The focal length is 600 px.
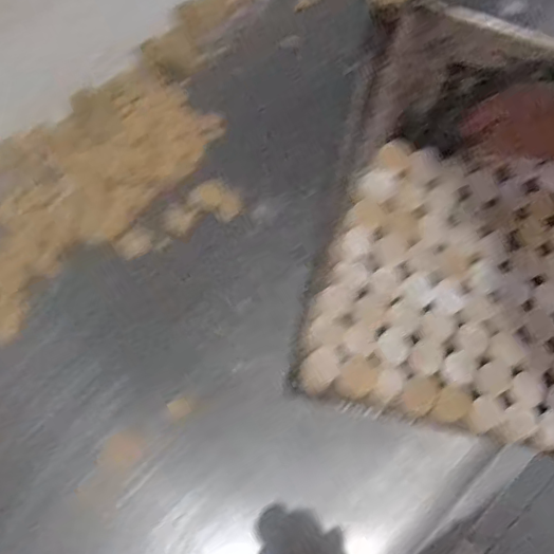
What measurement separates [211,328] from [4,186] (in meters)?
0.251

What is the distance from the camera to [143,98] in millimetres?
690

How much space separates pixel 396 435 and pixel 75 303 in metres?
0.340

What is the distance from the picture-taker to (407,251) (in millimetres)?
579

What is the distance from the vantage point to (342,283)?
1.934 feet

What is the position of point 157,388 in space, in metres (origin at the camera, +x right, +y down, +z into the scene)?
(-0.112, 0.111, 0.614)

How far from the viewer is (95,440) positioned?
1.994 feet

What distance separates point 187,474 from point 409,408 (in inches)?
8.83

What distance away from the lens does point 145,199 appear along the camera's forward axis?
0.659m

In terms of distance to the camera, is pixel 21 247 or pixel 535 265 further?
pixel 21 247

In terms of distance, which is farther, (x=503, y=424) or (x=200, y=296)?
(x=200, y=296)

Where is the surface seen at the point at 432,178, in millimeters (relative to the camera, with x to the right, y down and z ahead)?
(162, -100, 603)

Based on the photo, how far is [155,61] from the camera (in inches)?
27.09

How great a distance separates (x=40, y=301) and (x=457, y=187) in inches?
16.78

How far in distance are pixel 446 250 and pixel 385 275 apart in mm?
66

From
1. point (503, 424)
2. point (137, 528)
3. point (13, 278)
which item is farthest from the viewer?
point (13, 278)

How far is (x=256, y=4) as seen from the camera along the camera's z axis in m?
0.724

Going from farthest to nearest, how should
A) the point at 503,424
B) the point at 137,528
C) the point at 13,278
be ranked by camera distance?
the point at 13,278 > the point at 137,528 > the point at 503,424

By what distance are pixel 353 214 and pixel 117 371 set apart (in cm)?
27.8

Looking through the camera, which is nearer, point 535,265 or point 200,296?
point 535,265

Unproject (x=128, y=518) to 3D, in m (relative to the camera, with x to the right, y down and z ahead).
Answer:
(-0.135, 0.230, 0.588)

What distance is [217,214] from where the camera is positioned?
2.133 feet

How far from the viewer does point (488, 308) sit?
0.554 metres
